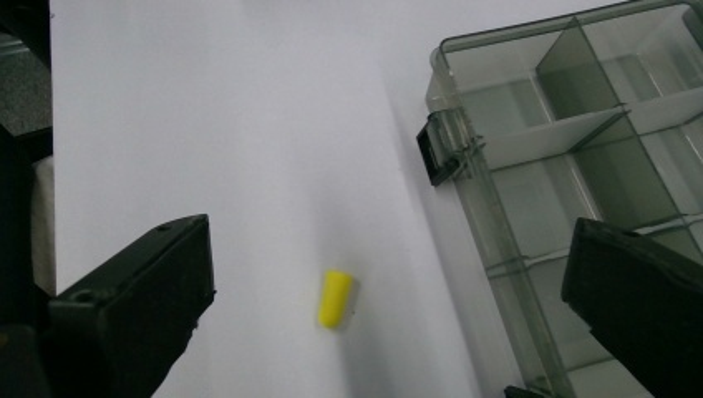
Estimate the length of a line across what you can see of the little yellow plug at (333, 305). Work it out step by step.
Real span ≈ 2.4 cm
Edges: (330, 327), (340, 270)
Apparent span = √((340 - 330)² + (327 - 270)²) = 58 px
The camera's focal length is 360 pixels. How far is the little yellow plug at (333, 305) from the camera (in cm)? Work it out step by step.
Distance from the camera = focal length × real span / apparent span = 360 × 2.4 / 58 = 14.9 cm
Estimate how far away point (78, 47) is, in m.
0.21
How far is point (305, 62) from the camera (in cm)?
20.4
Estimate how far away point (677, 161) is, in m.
0.18
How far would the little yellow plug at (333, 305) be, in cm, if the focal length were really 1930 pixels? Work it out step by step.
Distance from the camera = focal length × real span / apparent span = 1930 × 2.4 / 58 = 79.9 cm
